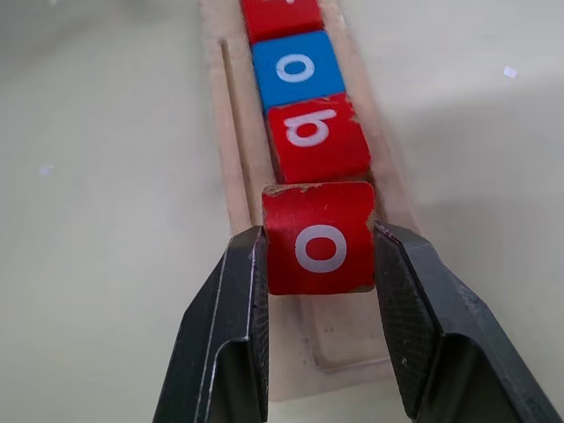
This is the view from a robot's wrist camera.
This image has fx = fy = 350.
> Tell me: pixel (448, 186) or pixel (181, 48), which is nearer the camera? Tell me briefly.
The nearer one is pixel (448, 186).
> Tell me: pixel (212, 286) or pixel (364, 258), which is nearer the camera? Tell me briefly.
The nearer one is pixel (212, 286).
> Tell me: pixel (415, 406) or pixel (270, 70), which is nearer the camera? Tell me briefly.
The nearer one is pixel (415, 406).
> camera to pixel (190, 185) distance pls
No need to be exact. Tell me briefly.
It's about 5 inches away.
